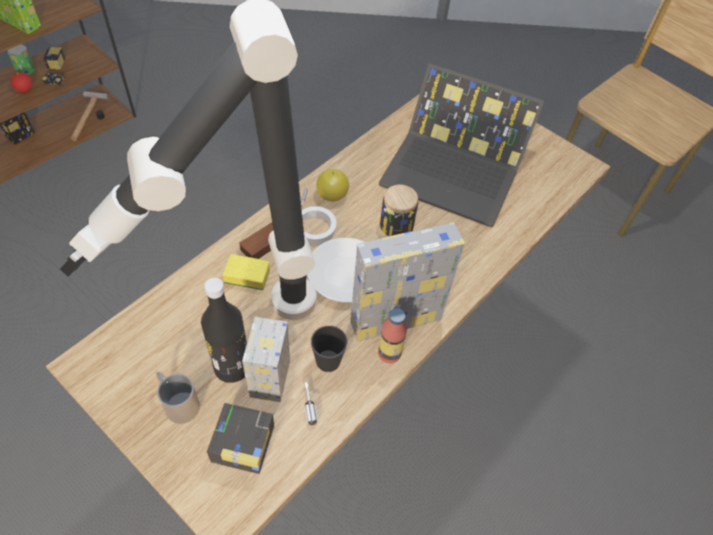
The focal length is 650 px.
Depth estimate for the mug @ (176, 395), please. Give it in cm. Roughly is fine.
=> Approximately 130 cm
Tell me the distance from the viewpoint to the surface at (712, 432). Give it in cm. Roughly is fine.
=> Approximately 229 cm
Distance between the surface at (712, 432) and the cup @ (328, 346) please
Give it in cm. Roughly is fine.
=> Approximately 166 cm
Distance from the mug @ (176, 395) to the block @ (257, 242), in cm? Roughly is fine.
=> Approximately 39 cm
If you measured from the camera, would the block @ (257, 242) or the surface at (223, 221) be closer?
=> The block @ (257, 242)
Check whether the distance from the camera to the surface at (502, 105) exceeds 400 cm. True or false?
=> False
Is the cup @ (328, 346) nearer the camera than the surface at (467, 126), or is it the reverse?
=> The cup @ (328, 346)
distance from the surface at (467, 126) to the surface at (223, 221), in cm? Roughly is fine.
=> Approximately 134 cm
